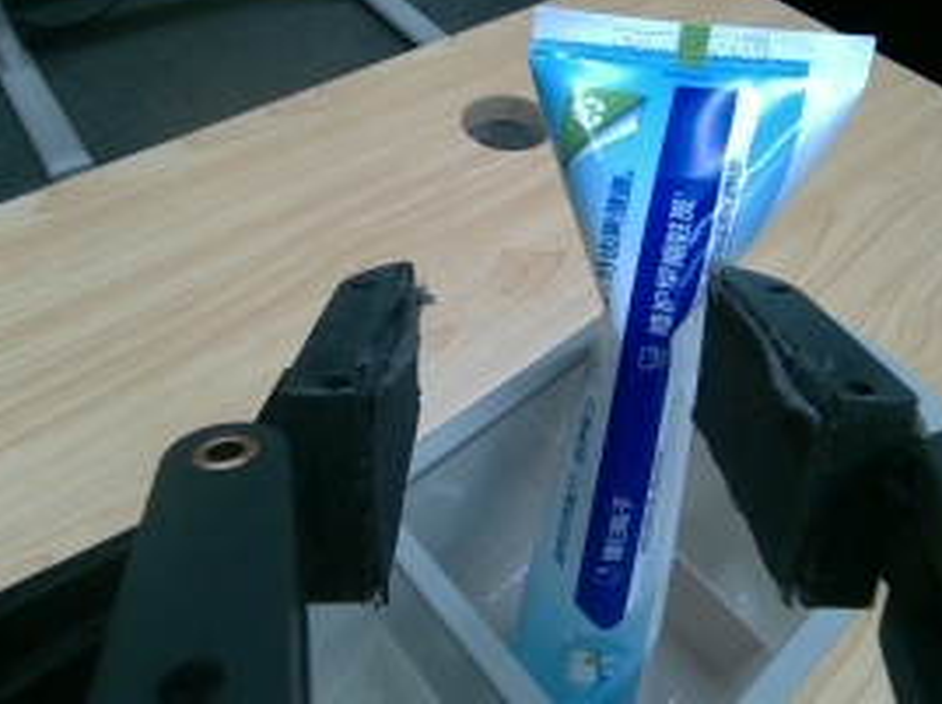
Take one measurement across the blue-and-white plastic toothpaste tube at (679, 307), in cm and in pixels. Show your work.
Real span ≈ 12.0 cm
Opposite edges: (647, 661), (705, 26)
Apparent span = √((705 - 647)² + (661 - 26)²) = 638 px
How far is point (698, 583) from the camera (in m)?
0.207
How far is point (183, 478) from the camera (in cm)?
6.4
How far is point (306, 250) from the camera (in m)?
0.337
